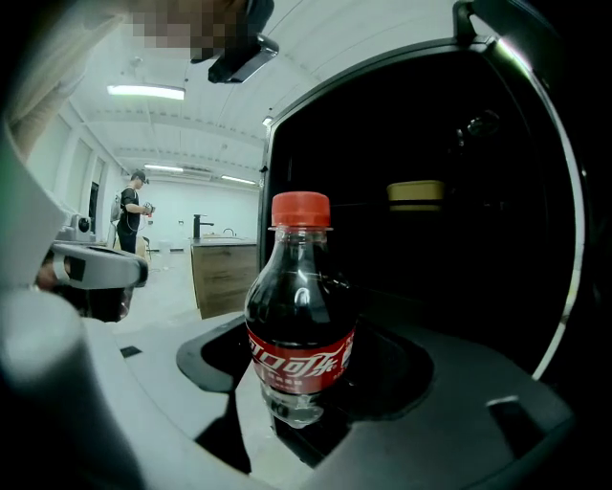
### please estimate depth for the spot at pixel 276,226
The spot at pixel 276,226 sits about 9.1 centimeters away.

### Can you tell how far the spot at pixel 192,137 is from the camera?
Depth: 231.7 centimeters.

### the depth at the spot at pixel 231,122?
208.4 centimeters or so.

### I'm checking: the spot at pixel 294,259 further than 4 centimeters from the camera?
yes

